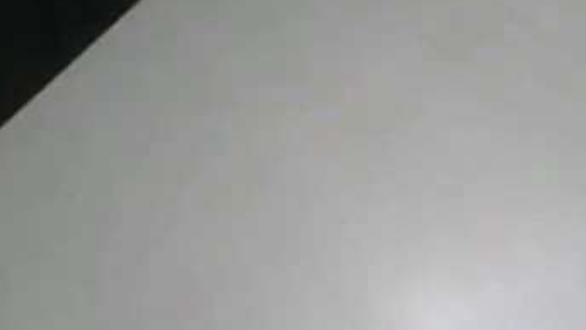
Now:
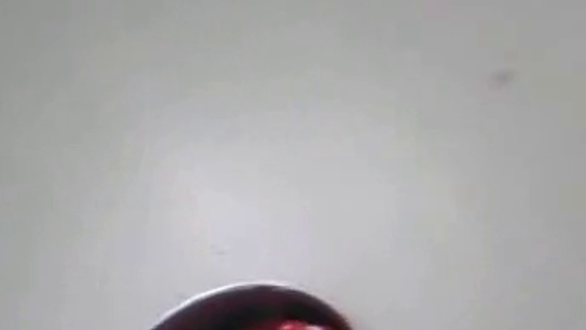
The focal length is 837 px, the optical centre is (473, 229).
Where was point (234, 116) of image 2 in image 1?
[466, 259]
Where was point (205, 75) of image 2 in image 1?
[431, 226]
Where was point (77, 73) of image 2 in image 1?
[318, 252]
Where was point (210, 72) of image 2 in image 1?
[435, 221]
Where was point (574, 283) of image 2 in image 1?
out of view
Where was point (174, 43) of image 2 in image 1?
[398, 202]
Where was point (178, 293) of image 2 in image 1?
out of view
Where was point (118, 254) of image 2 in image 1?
out of view
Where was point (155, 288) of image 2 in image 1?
out of view
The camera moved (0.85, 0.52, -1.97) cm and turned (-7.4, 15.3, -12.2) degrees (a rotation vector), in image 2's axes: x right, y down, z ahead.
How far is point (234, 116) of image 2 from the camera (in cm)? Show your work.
Same point in image 1: (466, 259)
Lens distortion: small
With the camera's turn undone = (466, 259) rotated by (7.4, -15.3, 12.2) degrees = (243, 123)
Disparity in x = 243 - 234 = 9 px, too small to triangulate
Depth ≈ 32.2 cm
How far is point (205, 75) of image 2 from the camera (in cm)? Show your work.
Same point in image 1: (431, 226)
Lens distortion: small
With the camera's turn undone = (431, 226) rotated by (7.4, -15.3, 12.2) degrees = (212, 80)
Disparity in x = 212 - 205 = 7 px, too small to triangulate
Depth ≈ 33.3 cm
